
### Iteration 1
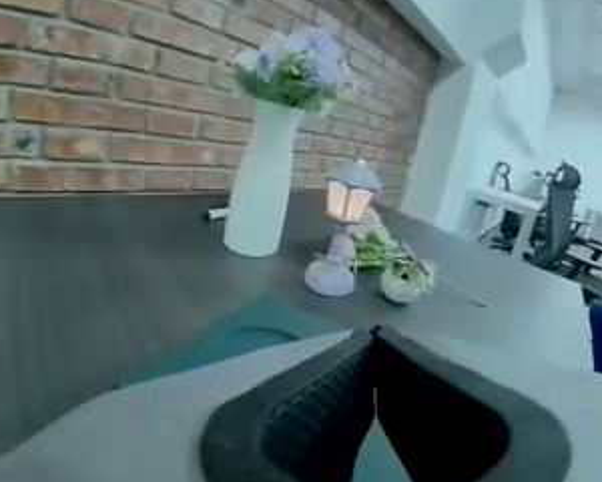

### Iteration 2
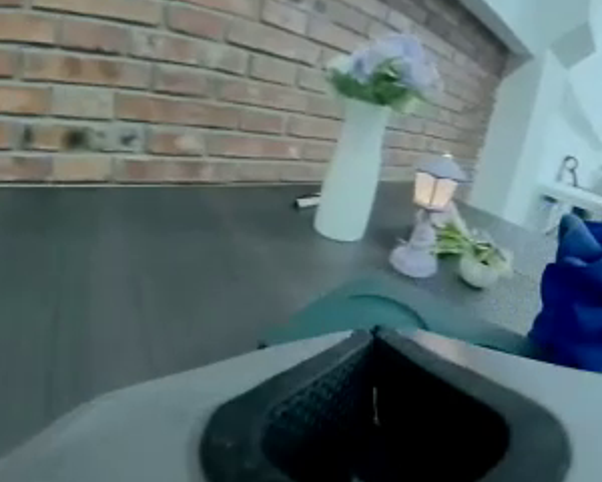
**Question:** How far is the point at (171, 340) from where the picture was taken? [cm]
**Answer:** Around 28.0cm.

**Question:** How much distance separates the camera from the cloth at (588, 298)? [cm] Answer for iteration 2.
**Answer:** 16.0cm, roughly.

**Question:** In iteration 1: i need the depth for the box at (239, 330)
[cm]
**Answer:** 23.9cm from the camera.

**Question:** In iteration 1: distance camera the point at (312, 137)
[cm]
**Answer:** 86.2cm or so.

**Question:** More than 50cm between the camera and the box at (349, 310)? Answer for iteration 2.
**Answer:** No

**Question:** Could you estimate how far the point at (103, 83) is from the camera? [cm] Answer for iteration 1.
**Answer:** I'd say 46.7cm.

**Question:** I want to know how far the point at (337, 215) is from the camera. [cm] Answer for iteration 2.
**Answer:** Around 50.5cm.

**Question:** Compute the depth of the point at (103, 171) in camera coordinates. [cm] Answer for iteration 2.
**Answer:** Approximately 53.4cm.

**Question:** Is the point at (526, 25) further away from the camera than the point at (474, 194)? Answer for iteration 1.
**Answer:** No

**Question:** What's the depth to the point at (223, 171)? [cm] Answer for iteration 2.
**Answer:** 66.2cm or so.

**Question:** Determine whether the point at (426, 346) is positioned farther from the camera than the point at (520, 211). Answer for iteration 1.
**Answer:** No

